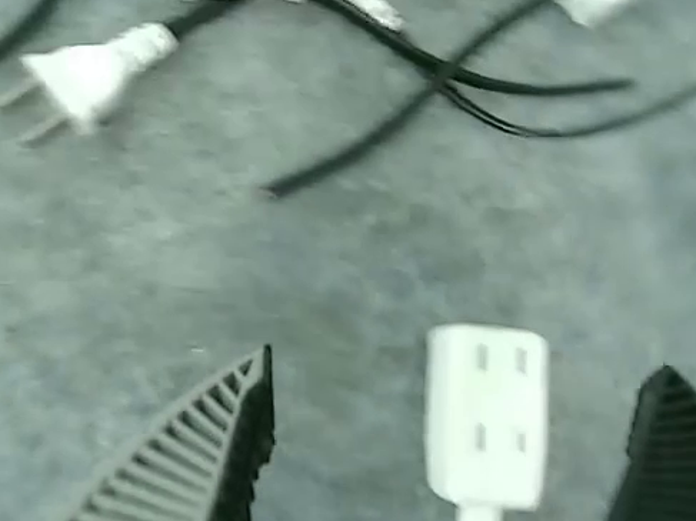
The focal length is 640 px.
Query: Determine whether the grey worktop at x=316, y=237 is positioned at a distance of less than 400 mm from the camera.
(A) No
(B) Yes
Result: (B) Yes
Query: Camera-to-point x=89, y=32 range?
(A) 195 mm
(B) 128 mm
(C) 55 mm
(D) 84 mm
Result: (A) 195 mm
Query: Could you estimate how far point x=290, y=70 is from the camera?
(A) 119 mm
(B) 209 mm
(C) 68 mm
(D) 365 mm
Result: (B) 209 mm
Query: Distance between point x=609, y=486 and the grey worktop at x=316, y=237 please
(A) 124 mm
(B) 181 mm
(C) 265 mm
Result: (A) 124 mm
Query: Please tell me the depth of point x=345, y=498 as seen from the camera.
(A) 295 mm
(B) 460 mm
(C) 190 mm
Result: (C) 190 mm
